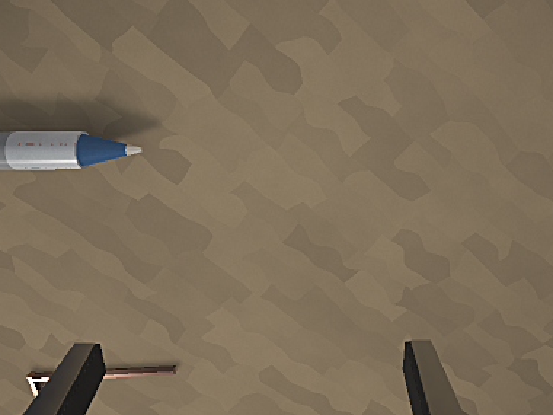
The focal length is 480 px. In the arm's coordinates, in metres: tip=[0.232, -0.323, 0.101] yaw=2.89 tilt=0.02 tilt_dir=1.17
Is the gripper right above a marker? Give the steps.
Marker: at (25, 150)
Where the gripper would land: (276, 191)
Error right in the picture: about -0.095 m
Error up in the picture: about 0.026 m
Picture right, in the arm's axes = (cos(yaw), sin(yaw)) = (cos(2.89), sin(2.89)) = (-0.969, 0.249)
Picture up, in the arm's axes = (-sin(yaw), cos(yaw)) = (-0.249, -0.969)
Move = error right * picture right + error up * picture up = -0.095 * (-0.969, 0.249) + 0.026 * (-0.249, -0.969) = (0.086, -0.049) m
New position = tip + move = (0.232, -0.323) + (0.086, -0.049) = (0.318, -0.372) m
Distance to move = sqrt(0.086^2 + (-0.049)^2) = 0.099 m
Lined up (within 0.02 m)? 0.099 >= 0.02, so no
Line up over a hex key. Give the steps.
Hex key: at (111, 373)
Where the gripper would land: (276, 191)
Error right in the picture: about -0.088 m
Error up in the picture: about -0.104 m
Picture right, in the arm's axes = (cos(yaw), sin(yaw)) = (cos(2.89), sin(2.89)) = (-0.969, 0.249)
Picture up, in the arm's axes = (-sin(yaw), cos(yaw)) = (-0.249, -0.969)
Move = error right * picture right + error up * picture up = -0.088 * (-0.969, 0.249) + (-0.104) * (-0.249, -0.969) = (0.111, 0.079) m
New position = tip + move = (0.232, -0.323) + (0.111, 0.079) = (0.343, -0.244) m
Distance to move = sqrt(0.111^2 + 0.079^2) = 0.136 m
Lined up before the move (within 0.02 m)? 0.136 >= 0.02, so no
